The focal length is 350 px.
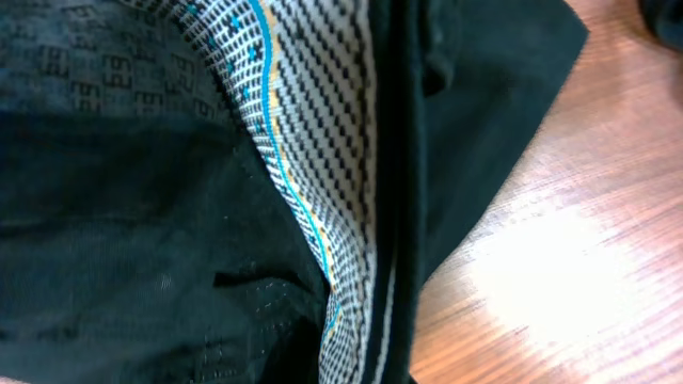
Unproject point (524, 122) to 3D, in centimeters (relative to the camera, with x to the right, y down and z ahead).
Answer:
(11.6, -4.5, 21.9)

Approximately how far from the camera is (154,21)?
17.0 centimetres

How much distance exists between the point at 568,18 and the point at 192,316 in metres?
0.295

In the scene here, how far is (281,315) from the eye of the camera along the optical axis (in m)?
0.206

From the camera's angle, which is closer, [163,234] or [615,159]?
[163,234]

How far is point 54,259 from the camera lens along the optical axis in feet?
0.556

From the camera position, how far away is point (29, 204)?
0.165 m

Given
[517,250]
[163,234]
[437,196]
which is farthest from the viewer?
[517,250]

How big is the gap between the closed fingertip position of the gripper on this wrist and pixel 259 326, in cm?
12.8

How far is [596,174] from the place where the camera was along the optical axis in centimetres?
24.6

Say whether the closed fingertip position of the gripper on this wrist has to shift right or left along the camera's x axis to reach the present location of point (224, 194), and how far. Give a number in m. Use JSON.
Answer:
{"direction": "left", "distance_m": 0.065}

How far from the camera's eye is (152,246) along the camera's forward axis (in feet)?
0.616

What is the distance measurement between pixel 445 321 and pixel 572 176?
5.33 inches

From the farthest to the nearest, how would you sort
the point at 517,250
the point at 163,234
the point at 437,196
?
the point at 517,250 → the point at 437,196 → the point at 163,234

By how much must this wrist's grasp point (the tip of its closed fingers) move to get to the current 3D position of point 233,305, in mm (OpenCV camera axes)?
(-63, 32, 106)

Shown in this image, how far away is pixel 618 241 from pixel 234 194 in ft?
0.902

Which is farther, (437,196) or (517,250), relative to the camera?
(517,250)

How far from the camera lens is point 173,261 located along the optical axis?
192 mm

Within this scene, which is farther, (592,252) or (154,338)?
(592,252)

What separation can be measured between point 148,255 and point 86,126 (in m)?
0.072

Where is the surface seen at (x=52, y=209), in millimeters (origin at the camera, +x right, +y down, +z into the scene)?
(-144, 8, 170)

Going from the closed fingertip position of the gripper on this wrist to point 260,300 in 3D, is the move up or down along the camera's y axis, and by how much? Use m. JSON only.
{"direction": "down", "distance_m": 0.030}

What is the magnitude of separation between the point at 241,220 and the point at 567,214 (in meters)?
0.221

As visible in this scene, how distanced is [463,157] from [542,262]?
0.100 metres

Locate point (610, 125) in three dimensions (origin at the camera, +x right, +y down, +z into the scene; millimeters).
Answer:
(194, -49, 246)

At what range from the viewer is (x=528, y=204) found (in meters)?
0.234

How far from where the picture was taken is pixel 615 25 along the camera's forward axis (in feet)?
0.791
